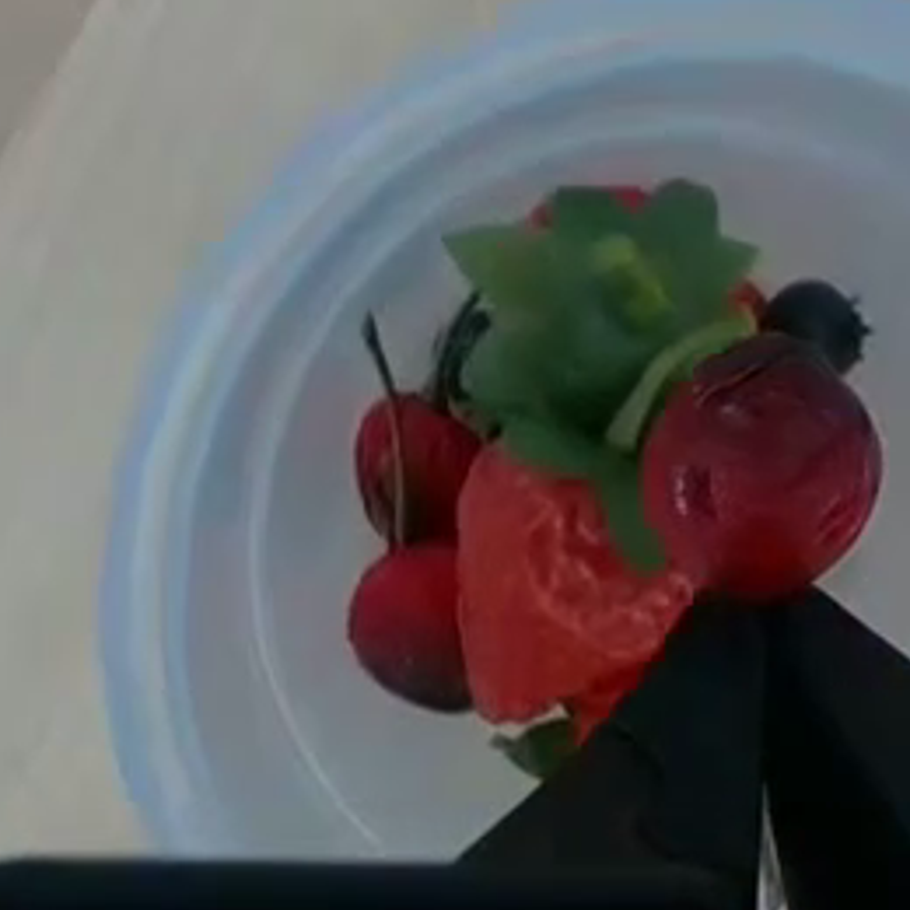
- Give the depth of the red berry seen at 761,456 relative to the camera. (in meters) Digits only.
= 0.103
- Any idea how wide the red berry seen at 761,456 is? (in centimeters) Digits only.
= 2.3
